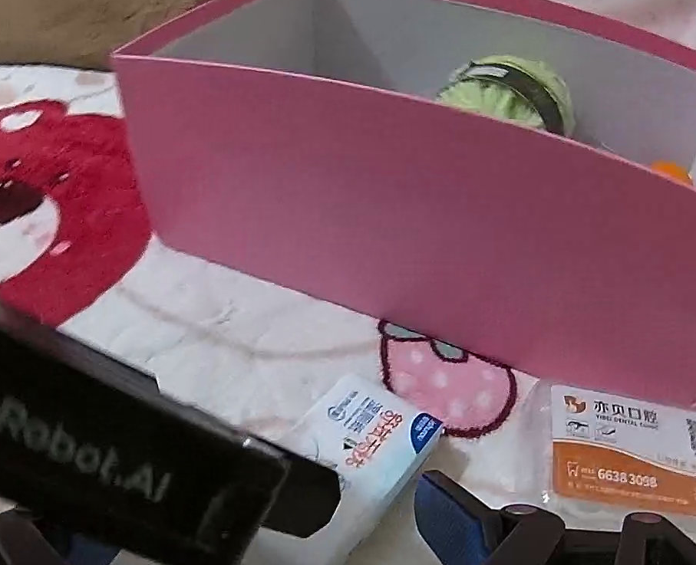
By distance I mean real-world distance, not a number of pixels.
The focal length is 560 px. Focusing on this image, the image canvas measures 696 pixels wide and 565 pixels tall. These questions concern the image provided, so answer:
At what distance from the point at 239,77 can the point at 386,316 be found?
11.5 centimetres

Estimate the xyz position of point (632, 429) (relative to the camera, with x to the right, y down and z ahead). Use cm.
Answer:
(10.1, 4.8, 18.0)

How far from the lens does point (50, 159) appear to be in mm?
328

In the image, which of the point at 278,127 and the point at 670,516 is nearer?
the point at 670,516

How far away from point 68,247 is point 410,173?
7.04 inches

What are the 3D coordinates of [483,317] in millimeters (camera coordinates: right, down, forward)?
(53, 13, 224)

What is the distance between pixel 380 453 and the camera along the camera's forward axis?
179 mm

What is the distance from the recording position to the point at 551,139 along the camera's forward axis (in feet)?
0.54

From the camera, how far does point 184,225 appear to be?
0.26 m

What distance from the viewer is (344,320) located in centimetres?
24.6

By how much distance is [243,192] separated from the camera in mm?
231

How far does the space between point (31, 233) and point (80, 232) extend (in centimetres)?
3.0

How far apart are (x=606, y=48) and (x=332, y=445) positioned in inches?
11.14

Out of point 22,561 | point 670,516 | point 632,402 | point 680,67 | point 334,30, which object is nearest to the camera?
point 22,561

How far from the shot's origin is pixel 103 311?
23.8cm

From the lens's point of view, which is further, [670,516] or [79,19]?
[79,19]

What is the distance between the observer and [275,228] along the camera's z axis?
23.8cm

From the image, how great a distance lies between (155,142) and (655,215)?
0.19m

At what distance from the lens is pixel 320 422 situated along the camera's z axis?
187 millimetres

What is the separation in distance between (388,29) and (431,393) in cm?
24.9

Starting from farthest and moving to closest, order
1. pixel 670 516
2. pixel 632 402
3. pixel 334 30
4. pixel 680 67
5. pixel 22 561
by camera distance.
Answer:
pixel 334 30 > pixel 680 67 > pixel 632 402 > pixel 670 516 > pixel 22 561

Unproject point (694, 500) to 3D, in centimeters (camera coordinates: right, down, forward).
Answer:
(11.9, 6.8, 15.9)

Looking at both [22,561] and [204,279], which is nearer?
[22,561]
